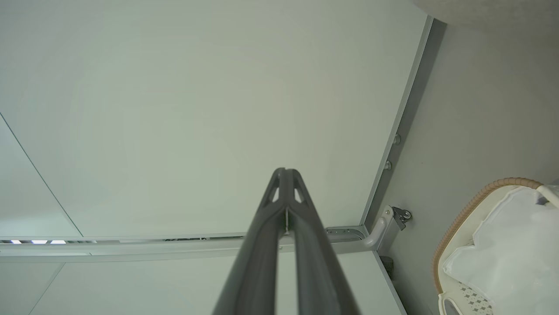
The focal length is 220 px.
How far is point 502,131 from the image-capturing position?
421 mm

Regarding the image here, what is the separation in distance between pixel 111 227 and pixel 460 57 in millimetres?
1257

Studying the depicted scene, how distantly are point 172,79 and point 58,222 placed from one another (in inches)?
29.17

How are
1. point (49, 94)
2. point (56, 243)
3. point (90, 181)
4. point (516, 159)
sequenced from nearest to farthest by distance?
point (516, 159) → point (49, 94) → point (90, 181) → point (56, 243)

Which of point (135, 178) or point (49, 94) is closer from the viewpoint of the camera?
point (49, 94)

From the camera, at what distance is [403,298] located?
2.452 ft

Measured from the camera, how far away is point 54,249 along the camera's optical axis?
0.750 metres

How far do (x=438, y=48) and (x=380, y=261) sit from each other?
705 mm

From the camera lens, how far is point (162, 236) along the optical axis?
0.870 m

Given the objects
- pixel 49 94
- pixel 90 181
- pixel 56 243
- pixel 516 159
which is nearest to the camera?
pixel 516 159

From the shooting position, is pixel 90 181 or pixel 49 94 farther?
pixel 90 181

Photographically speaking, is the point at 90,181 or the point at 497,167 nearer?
the point at 497,167

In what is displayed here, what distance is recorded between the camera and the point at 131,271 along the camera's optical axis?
71.9 centimetres

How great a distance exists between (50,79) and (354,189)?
38.38 inches

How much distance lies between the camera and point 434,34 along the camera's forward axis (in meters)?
0.586

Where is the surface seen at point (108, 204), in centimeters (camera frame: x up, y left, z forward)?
(-17.2, 61.3, 75.6)

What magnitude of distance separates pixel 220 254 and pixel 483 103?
2.895 feet

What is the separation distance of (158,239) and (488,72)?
3.833 feet

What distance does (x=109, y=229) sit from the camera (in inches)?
32.47

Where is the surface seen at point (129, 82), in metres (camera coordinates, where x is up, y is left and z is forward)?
(0.194, 0.390, 0.550)

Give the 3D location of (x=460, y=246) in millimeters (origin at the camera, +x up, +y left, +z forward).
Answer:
(-168, -344, 393)

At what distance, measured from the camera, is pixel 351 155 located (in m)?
0.725

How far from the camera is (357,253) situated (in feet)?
2.579
